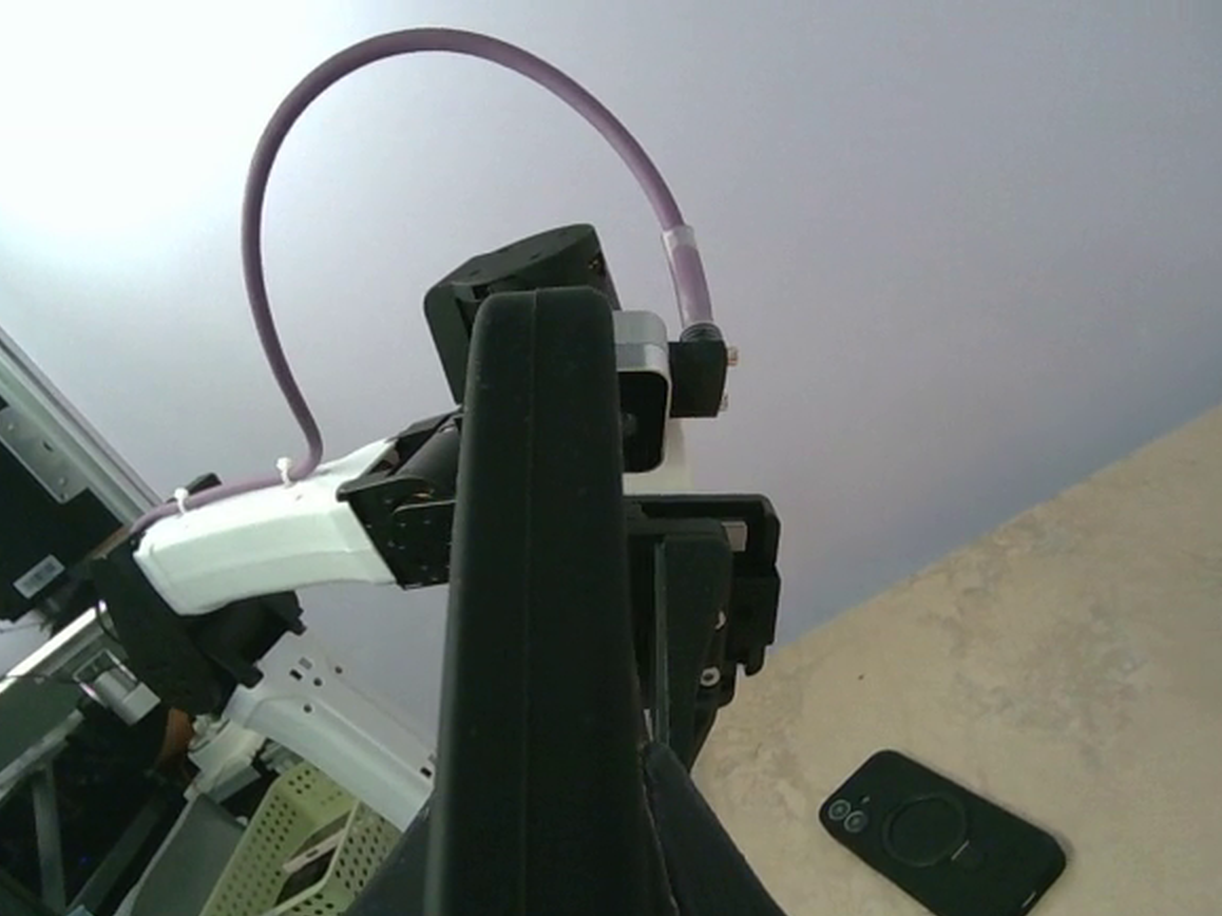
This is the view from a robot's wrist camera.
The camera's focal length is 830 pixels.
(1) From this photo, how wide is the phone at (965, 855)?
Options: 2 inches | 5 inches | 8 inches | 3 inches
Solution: 3 inches
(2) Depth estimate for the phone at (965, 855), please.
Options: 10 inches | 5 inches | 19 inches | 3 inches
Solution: 19 inches
